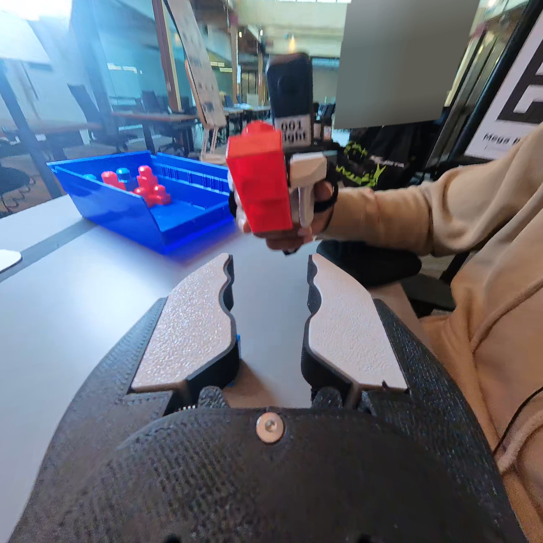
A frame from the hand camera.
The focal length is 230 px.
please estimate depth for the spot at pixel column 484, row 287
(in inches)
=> 10.1 inches
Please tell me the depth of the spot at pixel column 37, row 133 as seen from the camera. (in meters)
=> 1.438 meters
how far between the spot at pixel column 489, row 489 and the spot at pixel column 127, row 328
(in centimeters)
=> 30.0 centimeters
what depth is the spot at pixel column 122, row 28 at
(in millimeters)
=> 4363 millimeters
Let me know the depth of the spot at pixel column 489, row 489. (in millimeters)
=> 45 millimeters
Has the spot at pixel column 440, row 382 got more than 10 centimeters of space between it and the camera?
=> no
